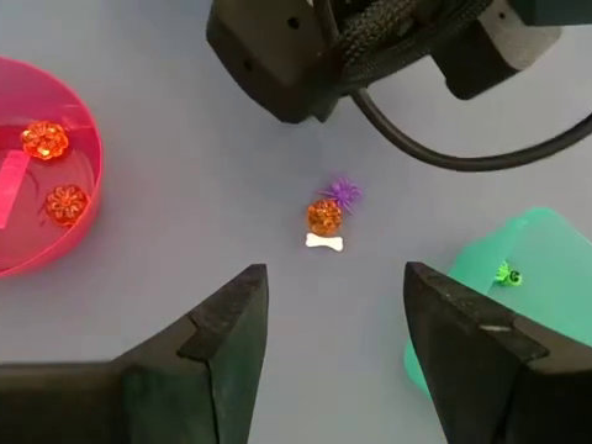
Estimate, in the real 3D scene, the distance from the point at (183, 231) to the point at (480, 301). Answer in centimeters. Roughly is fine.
20 centimetres
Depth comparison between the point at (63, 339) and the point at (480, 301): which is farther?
The point at (63, 339)
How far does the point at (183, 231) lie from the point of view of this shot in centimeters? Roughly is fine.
25 centimetres
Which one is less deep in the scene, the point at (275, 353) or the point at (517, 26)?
The point at (517, 26)
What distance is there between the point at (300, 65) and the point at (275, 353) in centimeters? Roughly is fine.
16 centimetres
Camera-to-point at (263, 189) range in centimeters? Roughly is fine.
27 centimetres
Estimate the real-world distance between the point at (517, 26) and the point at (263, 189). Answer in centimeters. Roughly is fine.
17 centimetres
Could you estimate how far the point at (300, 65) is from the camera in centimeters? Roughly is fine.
17 centimetres
